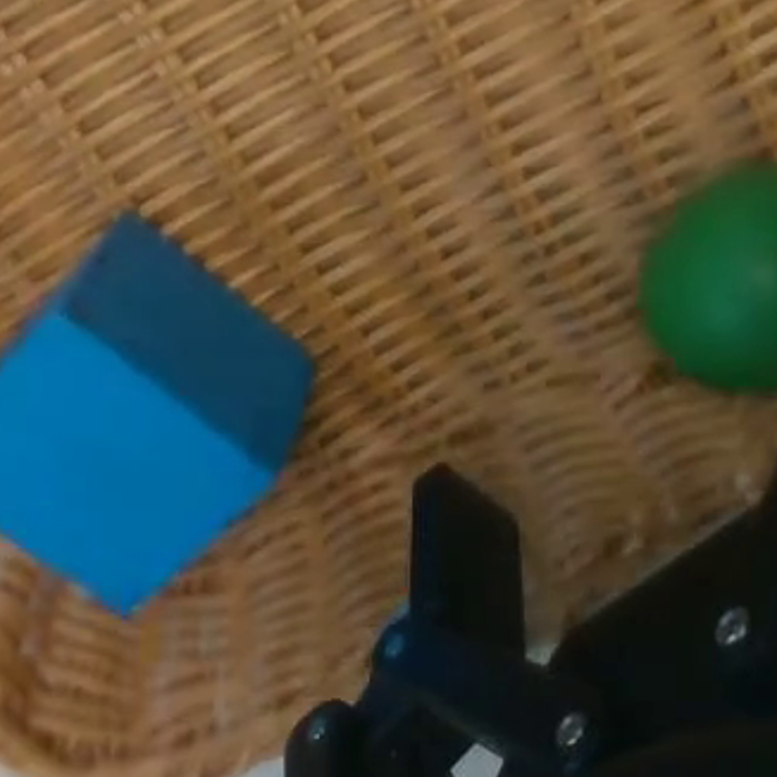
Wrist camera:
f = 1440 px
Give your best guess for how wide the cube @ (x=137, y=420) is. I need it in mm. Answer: 51 millimetres
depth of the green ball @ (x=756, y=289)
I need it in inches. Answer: 10.6 inches
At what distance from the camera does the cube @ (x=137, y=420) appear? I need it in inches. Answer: 10.6 inches
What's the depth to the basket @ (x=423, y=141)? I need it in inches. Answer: 11.4 inches
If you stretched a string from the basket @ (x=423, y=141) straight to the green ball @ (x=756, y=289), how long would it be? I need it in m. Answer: 0.074 metres
